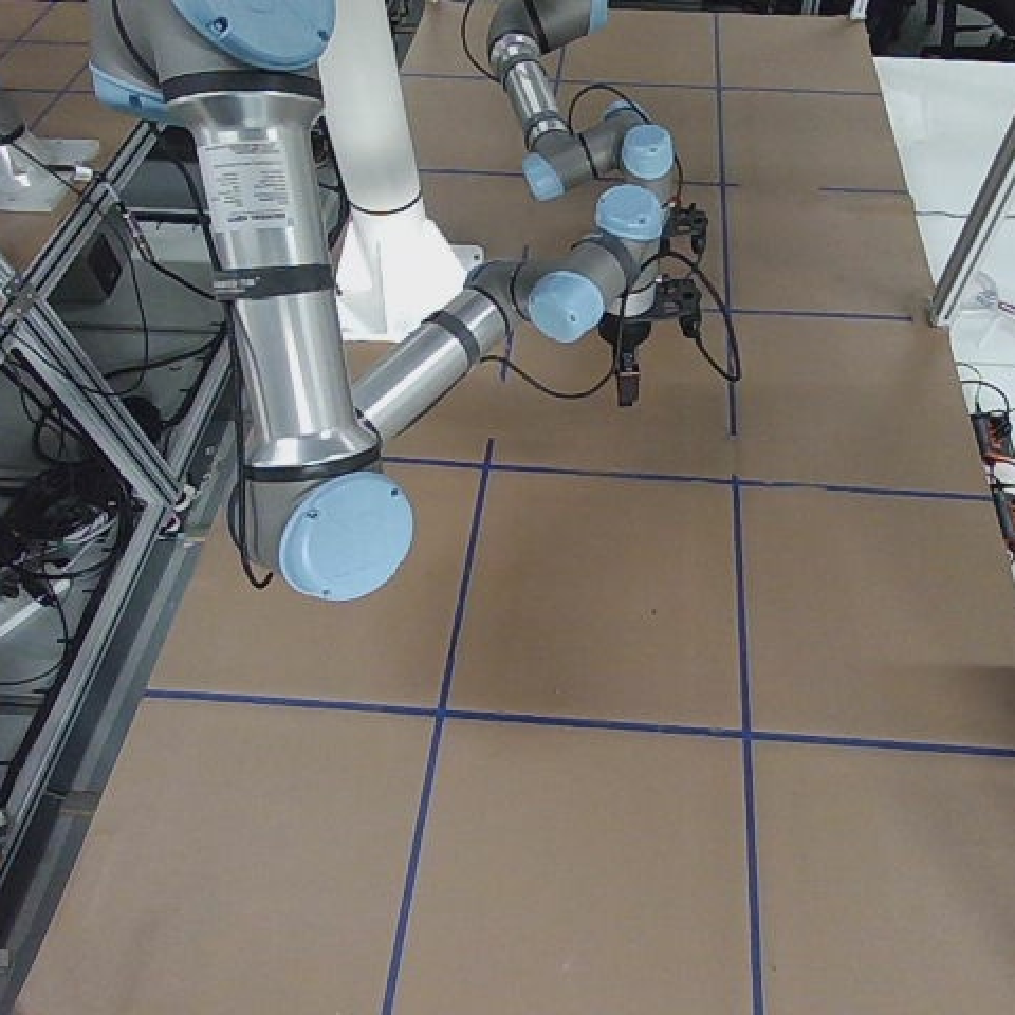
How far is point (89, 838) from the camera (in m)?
0.936
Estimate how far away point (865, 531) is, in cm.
118.7
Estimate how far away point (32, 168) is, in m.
1.706
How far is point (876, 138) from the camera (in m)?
1.794
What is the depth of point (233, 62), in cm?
55.0
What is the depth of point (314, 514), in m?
0.636
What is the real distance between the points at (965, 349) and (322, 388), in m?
1.344
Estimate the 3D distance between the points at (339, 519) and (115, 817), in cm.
60.5
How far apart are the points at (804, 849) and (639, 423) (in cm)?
68.1
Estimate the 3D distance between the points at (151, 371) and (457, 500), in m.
1.611
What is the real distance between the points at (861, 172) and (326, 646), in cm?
147.7
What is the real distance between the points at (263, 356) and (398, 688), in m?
0.551
